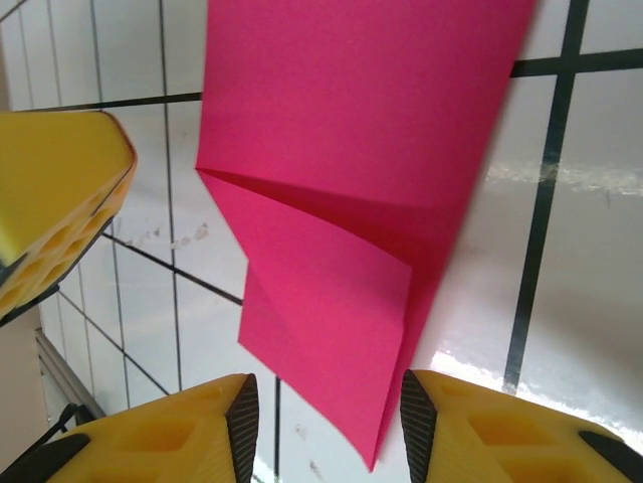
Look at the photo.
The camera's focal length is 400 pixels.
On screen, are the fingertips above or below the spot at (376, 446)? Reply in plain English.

The fingertips appear above the spot at (376, 446) in the image.

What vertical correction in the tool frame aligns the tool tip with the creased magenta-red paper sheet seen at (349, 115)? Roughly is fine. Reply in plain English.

The gripper's vertical error to the creased magenta-red paper sheet seen at (349, 115), expressed in its own frame, is 5 cm up.

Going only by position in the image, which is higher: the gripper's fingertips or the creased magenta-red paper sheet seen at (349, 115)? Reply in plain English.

The creased magenta-red paper sheet seen at (349, 115) is higher in the image.

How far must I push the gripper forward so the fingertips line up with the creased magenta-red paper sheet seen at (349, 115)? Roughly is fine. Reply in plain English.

The along-axis distance from the fingertips to the creased magenta-red paper sheet seen at (349, 115) works out to 7 cm.

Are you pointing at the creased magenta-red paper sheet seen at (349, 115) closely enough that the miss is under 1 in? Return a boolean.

false

